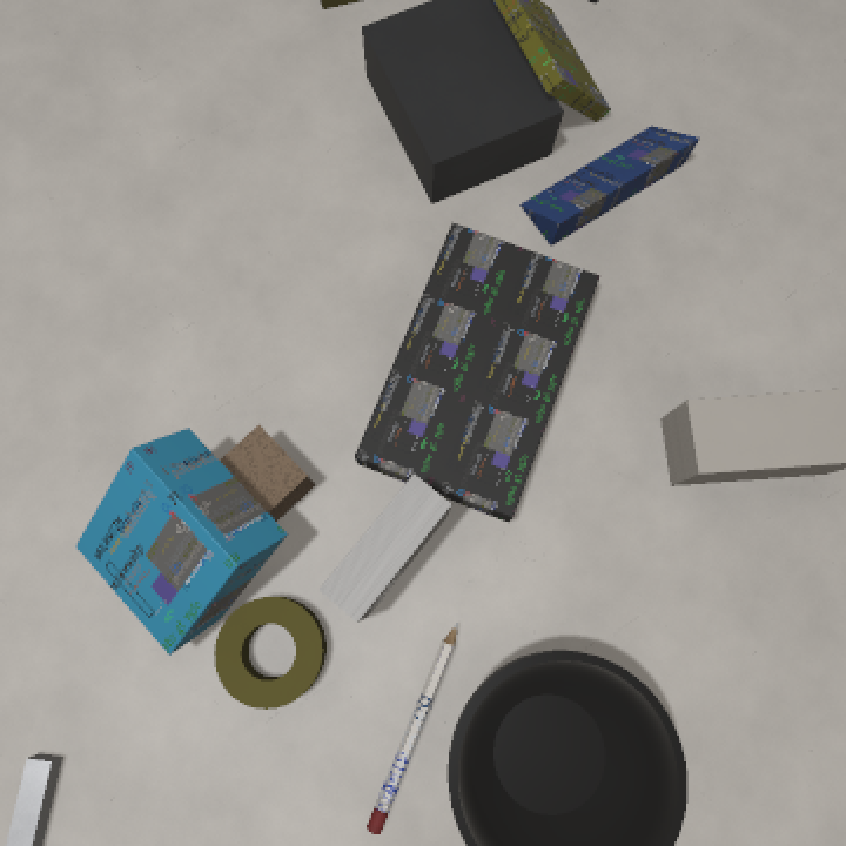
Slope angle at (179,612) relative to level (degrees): 39 degrees
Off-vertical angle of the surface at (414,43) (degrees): 90 degrees
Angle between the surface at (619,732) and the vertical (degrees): 42 degrees
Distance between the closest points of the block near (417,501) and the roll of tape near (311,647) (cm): 1.8 centimeters
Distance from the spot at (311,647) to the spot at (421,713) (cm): 7.6 centimeters
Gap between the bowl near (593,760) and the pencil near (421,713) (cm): 2.8 centimeters
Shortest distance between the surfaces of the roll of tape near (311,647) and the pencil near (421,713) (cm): 6.1 centimeters
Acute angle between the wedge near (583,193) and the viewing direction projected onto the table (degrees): 55 degrees
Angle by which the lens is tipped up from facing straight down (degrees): 13 degrees
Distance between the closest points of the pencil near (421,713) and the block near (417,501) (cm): 4.5 centimeters
